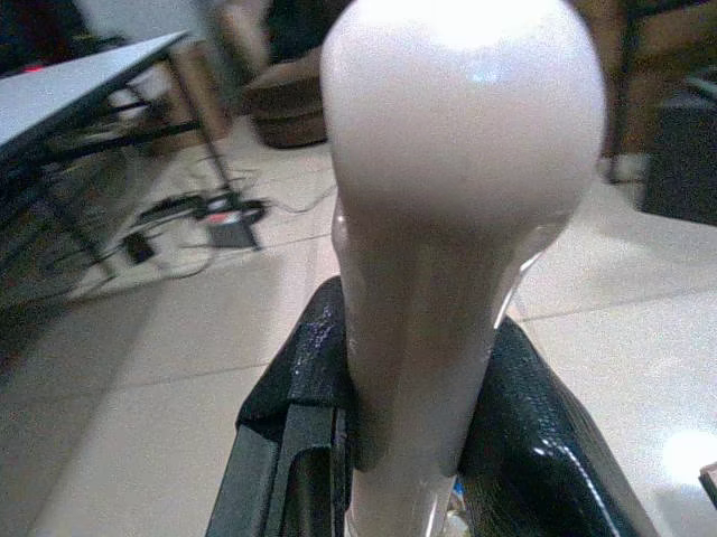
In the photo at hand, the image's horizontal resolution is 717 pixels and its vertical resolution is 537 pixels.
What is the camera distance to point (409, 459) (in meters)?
0.07

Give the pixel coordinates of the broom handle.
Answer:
[449, 223]

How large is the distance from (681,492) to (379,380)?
0.87 m

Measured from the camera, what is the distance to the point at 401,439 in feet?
0.22

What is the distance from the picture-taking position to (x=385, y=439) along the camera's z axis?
0.07 m

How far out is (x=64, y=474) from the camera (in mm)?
930

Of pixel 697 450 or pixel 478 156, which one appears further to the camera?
pixel 697 450

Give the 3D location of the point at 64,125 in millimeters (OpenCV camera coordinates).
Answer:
(-460, -218, 696)

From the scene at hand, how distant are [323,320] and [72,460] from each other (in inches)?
44.79

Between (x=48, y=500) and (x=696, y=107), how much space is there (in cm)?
153.8

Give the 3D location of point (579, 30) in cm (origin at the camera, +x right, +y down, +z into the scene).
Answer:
(2.8, -3.1, 6.0)

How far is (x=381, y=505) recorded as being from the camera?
0.269 ft

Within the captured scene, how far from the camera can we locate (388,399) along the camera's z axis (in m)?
0.06

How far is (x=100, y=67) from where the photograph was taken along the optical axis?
95.3 cm

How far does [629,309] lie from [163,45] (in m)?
1.17

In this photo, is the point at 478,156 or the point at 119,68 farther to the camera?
the point at 119,68

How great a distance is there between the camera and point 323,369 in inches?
2.49
